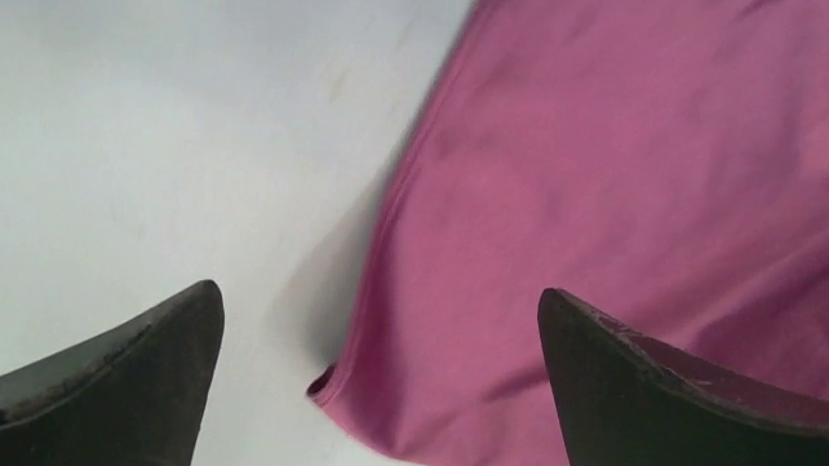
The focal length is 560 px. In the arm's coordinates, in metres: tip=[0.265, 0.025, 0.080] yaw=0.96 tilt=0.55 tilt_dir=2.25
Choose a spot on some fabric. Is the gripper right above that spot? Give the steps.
Fabric: at (663, 164)
Where the gripper would land: (346, 214)
Offset right in the image ≈ 0.134 m
Offset up in the image ≈ 0.014 m
Image right, in the arm's axes = (cos(yaw), sin(yaw)) = (cos(0.96), sin(0.96)) = (0.574, 0.819)
Image up, in the arm's axes = (-sin(yaw), cos(yaw)) = (-0.819, 0.574)
Move = offset right × image right + offset up × image up = 0.134 × (0.574, 0.819) + 0.014 × (-0.819, 0.574) = (0.065, 0.118) m
Target = tip + move = (0.265, 0.025) + (0.065, 0.118) = (0.330, 0.143) m
Distance to move = √(0.065² + 0.118²) = 0.135 m
Lined up (within 0.02 m)? 0.135 ≥ 0.02, so no
